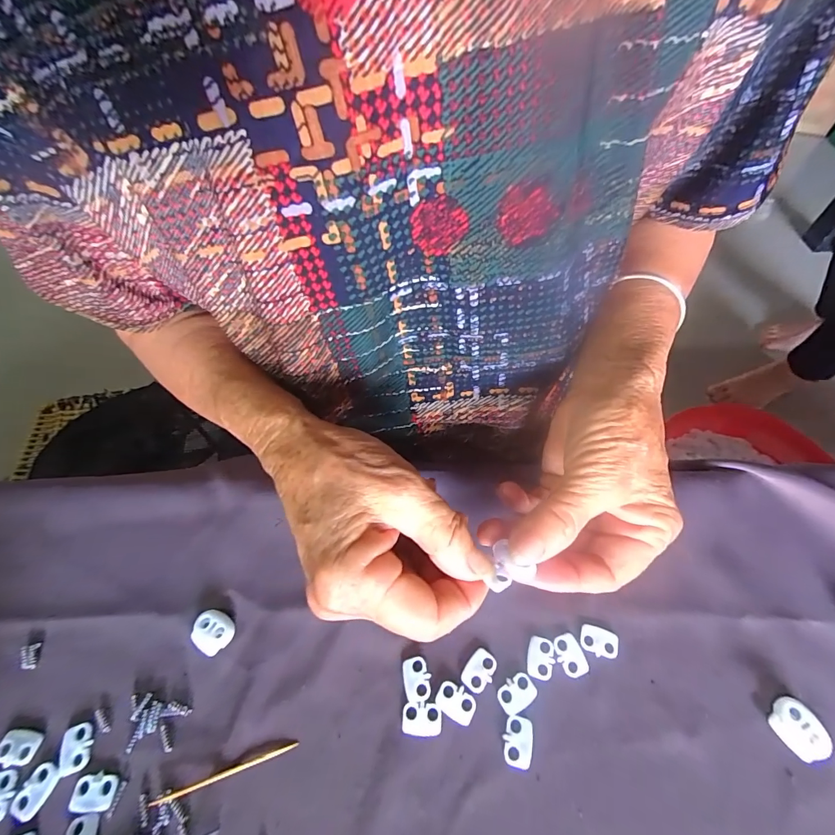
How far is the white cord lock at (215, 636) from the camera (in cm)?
21.2
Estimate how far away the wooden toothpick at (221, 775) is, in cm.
17.9
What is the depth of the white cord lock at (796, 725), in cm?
18.1
